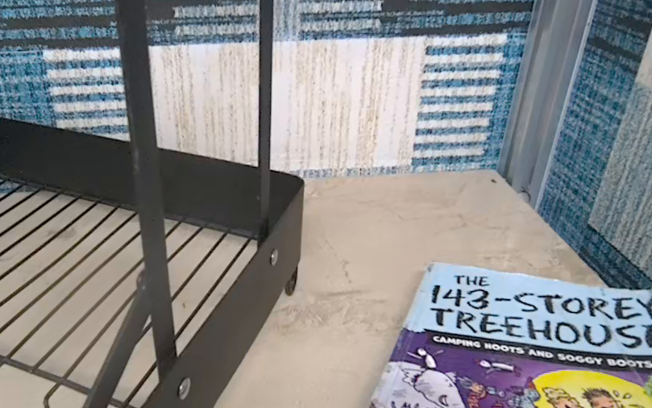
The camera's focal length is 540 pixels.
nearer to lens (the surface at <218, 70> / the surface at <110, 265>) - The surface at <110, 265>
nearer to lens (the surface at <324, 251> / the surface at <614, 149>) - The surface at <324, 251>
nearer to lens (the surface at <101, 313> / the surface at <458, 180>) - The surface at <101, 313>
